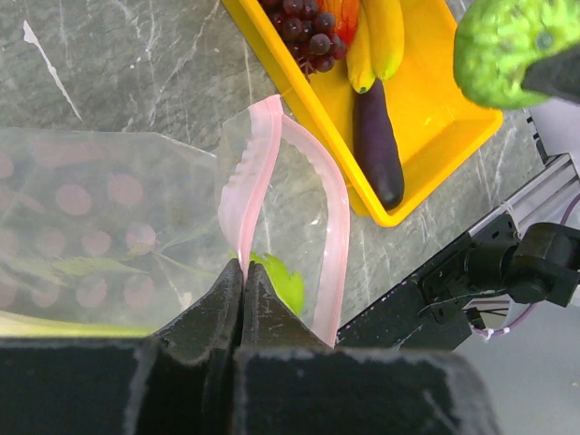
Work out how far the surface at <537, 351> is from the camera's viewpoint.
The surface at <537, 351> lies at roughly 63.9 cm from the camera.
Is it the surface at <0, 244> or the surface at <187, 136> that's farther from the camera?
Between the surface at <0, 244> and the surface at <187, 136>, the object deeper in the scene is the surface at <187, 136>.
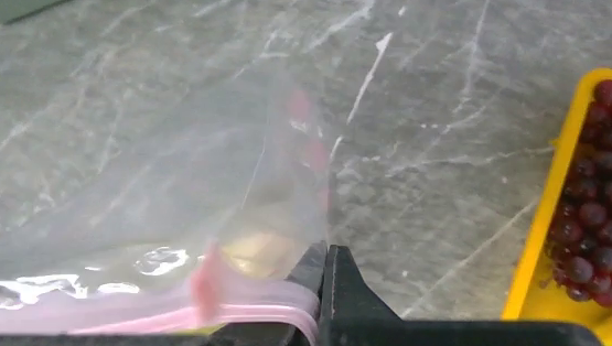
Work out how far the surface at <194, 218> is from the camera's viewpoint.
The surface at <194, 218> lies at roughly 50.0 cm from the camera.
Is it the surface at <575, 105> or the surface at <435, 186> that's farther from the camera?
Between the surface at <575, 105> and the surface at <435, 186>, the object deeper in the scene is the surface at <435, 186>.
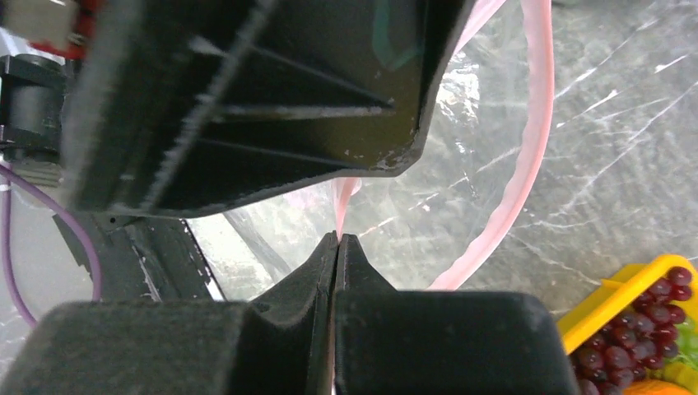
Work out how far the surface at <343, 173> is from the camera's viewpoint.
The surface at <343, 173> lies at roughly 9.4 cm from the camera.
Is it the surface at <603, 35> or the surface at <342, 136> that's farther from the camera?
Between the surface at <603, 35> and the surface at <342, 136>, the object deeper in the scene is the surface at <603, 35>.
